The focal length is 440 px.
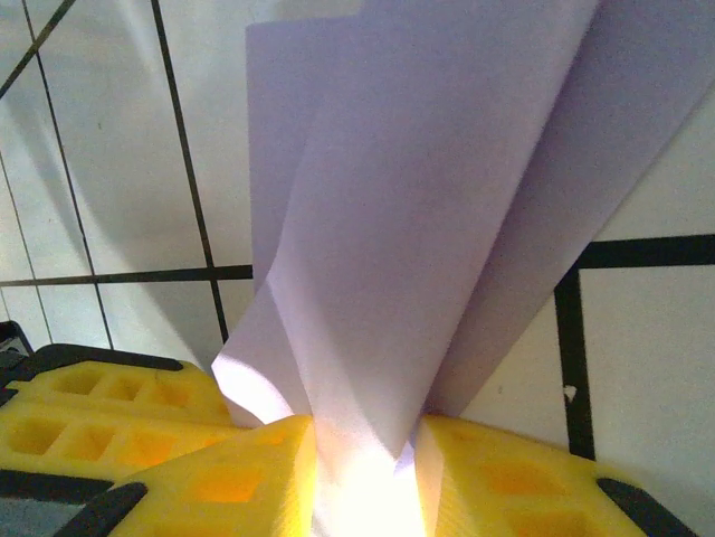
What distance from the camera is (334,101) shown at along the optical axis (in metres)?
0.081

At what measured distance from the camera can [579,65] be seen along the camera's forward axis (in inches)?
2.37

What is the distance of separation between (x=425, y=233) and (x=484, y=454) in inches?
1.46

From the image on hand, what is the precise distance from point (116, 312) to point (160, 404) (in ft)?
0.308

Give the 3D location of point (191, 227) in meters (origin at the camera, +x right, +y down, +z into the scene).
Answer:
(-0.050, -0.014, 0.134)

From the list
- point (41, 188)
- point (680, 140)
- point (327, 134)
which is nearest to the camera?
point (680, 140)

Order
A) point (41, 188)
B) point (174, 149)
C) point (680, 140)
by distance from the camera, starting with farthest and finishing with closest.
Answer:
point (41, 188), point (174, 149), point (680, 140)

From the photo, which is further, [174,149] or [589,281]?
[174,149]

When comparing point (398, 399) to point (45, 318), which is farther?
point (45, 318)

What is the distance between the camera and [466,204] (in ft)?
0.229

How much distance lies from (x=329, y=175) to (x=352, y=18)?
0.092 ft

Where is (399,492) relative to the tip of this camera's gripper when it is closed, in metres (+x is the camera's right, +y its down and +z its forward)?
(0.007, 0.014, 0.004)

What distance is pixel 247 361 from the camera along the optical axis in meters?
0.104

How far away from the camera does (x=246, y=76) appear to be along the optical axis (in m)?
0.104

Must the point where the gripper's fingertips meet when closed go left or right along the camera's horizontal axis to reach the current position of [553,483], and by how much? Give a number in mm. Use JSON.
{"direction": "right", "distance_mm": 27}

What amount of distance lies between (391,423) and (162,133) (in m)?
0.108

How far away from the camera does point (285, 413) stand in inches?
4.04

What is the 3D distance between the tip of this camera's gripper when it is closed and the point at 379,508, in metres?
0.021

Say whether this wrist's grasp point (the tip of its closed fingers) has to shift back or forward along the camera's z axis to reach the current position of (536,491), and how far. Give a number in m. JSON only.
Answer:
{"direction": "back", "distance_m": 0.026}

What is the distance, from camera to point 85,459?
0.312ft

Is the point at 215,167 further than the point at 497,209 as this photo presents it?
Yes

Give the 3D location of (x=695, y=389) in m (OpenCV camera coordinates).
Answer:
(0.046, 0.016, 0.060)

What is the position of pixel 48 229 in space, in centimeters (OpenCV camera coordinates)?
(-15.9, -2.2, 22.5)

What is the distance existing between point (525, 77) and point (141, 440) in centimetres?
10.6

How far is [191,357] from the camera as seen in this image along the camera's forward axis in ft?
0.502

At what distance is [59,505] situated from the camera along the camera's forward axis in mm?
82

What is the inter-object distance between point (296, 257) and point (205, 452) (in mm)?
40
